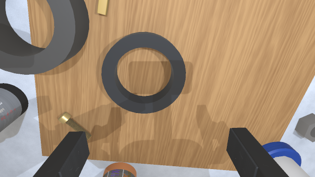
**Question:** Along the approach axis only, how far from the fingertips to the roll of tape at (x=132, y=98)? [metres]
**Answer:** 0.132 metres.

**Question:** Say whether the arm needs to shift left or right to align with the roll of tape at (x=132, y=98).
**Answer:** Left.

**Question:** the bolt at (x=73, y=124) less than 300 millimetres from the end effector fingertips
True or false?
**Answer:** True.

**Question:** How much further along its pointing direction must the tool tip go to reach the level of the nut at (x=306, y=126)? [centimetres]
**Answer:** 14.7 centimetres.

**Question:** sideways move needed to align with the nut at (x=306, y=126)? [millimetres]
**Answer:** Right by 242 millimetres.

